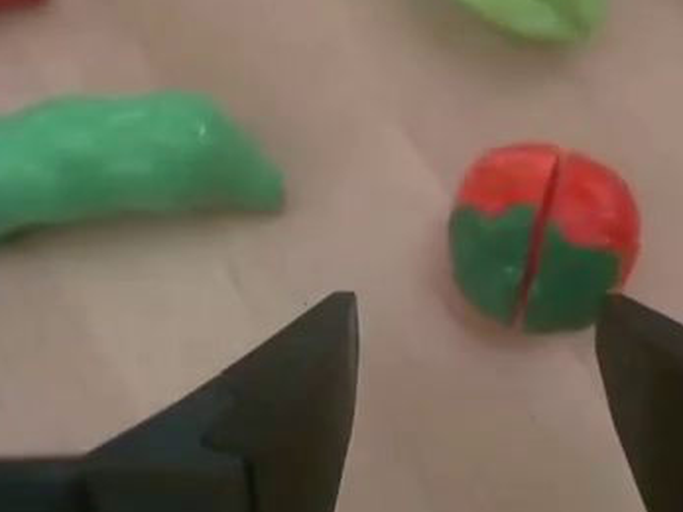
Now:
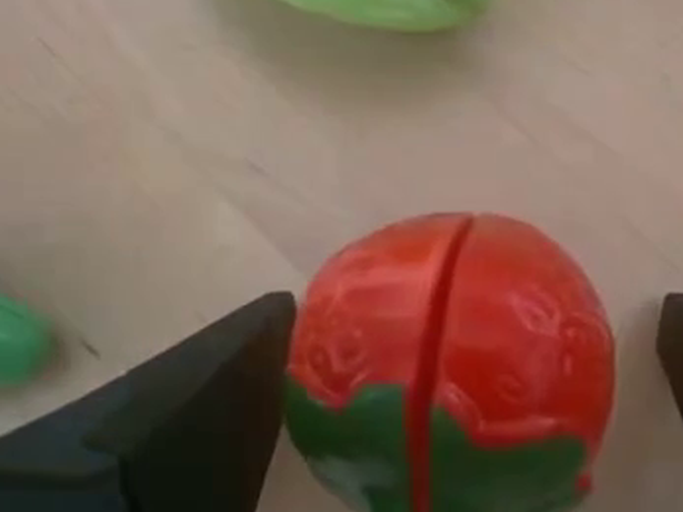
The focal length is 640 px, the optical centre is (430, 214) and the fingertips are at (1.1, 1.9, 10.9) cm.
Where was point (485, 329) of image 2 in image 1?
[578, 196]
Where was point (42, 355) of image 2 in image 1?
[279, 197]
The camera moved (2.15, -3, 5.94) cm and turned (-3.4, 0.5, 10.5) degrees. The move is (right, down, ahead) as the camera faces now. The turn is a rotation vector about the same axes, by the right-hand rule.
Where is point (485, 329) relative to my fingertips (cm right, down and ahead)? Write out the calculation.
Same point in image 1: (578, 196)
Lens distortion: small
Without the rotation = (578, 196) rotated by (3.4, -0.5, -10.5) degrees = (564, 132)
Disparity in y = 132 − 329 = -197 px
Pixels from centre = 132 − 214 = -82 px
Depth = (focal length × move down − pixels from centre × move ahead) / disparity = (640 × (-3) − (-82) × 5.94) / (-197) = (-1920 − (-487.08)) / (-197) = -1432.92 / (-197) = 7.3 cm
Right of the camera = (x − centre x) × depth / focal length = (485 − 430) × 7.3 / 640 = 0.6 cm
Down from the camera = (y − centre y) × depth / focal length = (329 − 214) × 7.3 / 640 = 1.3 cm
From the fingertips = (right, down, depth) − fingertips = (0.6, 1.3, 7.3) − (1.1, 1.9, 10.9) = (-0.5, -0.6, -3.6) cm
Would the fingertips close on that exact spot? maybe
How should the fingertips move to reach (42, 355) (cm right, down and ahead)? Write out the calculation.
Same point in image 1: (279, 197)
Lens distortion: small
Without the rotation = (279, 197) rotated by (3.4, -0.5, -10.5) degrees = (269, 188)
Disparity in x = 269 − 42 = 227 px
Pixels from centre = 269 − 430 = -161 px
Depth = (focal length × move right − pixels from centre × move ahead) / disparity = (640 × 2.15 − (-161) × 5.94) / 227 = (1376 − (-956.34)) / 227 = 2332.34 / 227 = 10.3 cm
Right of the camera = (x − centre x) × depth / focal length = (42 − 430) × 10.3 / 640 = -6.2 cm
Down from the camera = (y − centre y) × depth / focal length = (355 − 214) × 10.3 / 640 = 2.3 cm
From the fingertips = (right, down, depth) − fingertips = (-6.2, 2.3, 10.3) − (1.1, 1.9, 10.9) = (-7.3, 0.4, -0.6) cm
Would the fingertips close on that exact spot? no
